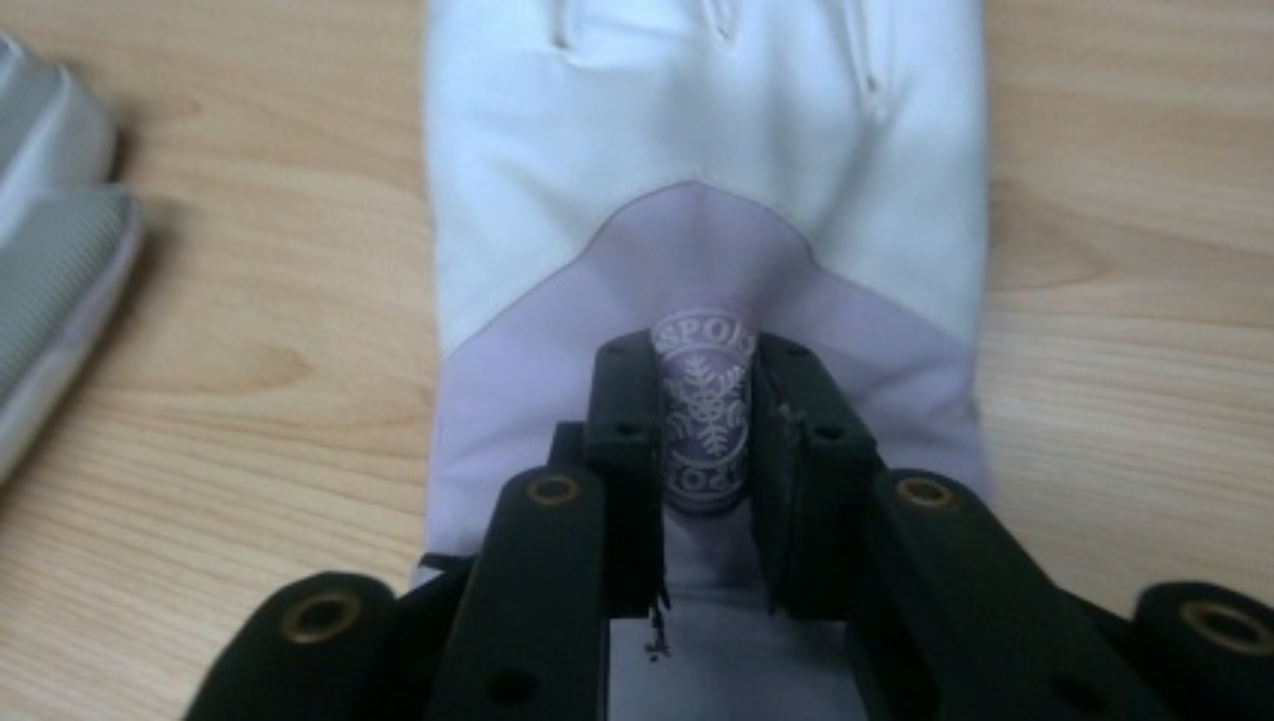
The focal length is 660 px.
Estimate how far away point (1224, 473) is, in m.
0.12
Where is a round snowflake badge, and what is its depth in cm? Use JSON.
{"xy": [701, 419], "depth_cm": 8.9}
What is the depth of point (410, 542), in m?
0.14
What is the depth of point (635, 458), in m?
0.07
